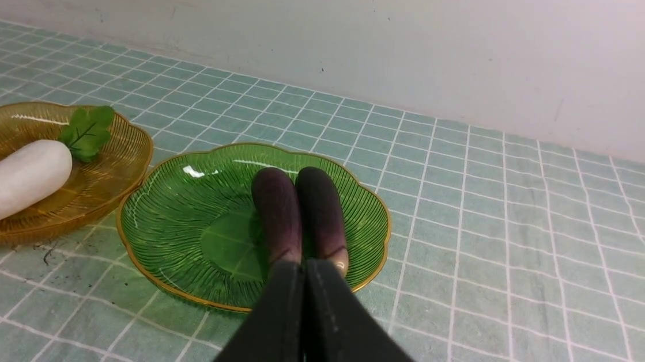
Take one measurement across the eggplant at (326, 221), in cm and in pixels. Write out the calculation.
Physical size ≈ 3.6 cm
Edge pixels: (307, 226), (343, 217)
Size in the image = sqrt((343 - 307)^2 + (226 - 217)^2) = 37 px
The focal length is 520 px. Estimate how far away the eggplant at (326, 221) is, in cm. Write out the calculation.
Distance = focal length * physical size / size in the image = 520 * 3.6 / 37 = 50.6 cm
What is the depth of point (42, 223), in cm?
49.8
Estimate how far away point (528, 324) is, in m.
0.46
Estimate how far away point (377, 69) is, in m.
0.82
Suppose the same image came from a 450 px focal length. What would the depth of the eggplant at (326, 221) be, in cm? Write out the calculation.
Distance = focal length * physical size / size in the image = 450 * 3.6 / 37 = 43.8 cm
